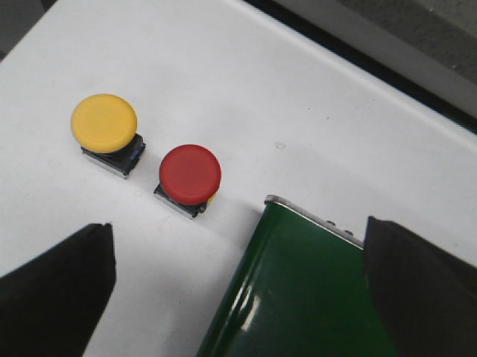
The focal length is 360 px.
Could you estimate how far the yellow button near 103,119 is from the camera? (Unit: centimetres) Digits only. 22.1
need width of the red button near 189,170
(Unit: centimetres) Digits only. 3.7
